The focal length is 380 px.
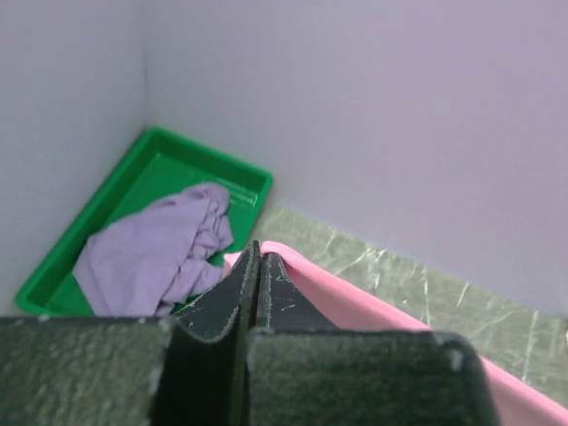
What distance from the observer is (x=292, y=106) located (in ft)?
1.88

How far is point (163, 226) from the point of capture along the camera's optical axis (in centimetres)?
59.9

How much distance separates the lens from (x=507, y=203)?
22.99 inches

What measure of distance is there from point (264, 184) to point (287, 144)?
3.51 inches

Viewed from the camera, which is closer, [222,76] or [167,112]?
[222,76]

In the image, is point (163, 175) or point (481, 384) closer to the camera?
point (481, 384)

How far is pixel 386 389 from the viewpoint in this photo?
3.1cm

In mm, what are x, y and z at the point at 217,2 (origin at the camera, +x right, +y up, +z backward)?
(-86, 272, -482)

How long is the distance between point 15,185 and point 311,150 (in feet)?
1.35

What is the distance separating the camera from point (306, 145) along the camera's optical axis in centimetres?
62.2

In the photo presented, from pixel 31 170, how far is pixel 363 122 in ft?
1.43

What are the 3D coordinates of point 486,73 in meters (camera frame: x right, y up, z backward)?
(0.241, 0.166, -0.449)

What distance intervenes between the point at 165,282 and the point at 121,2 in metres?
0.37

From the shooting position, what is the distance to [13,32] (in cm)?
33.4

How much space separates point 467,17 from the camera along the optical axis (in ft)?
1.34

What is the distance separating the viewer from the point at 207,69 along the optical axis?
567mm

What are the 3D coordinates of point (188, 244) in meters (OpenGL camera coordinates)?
(-0.148, -0.049, -0.587)

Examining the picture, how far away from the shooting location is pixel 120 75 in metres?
0.54

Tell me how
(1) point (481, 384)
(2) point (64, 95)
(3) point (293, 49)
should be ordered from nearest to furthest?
(1) point (481, 384) → (2) point (64, 95) → (3) point (293, 49)

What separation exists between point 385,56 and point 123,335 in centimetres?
50.4

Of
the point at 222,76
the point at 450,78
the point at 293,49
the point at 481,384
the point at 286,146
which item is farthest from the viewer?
the point at 286,146

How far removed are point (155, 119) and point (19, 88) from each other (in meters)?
0.32

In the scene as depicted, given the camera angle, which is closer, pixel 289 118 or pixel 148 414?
pixel 148 414
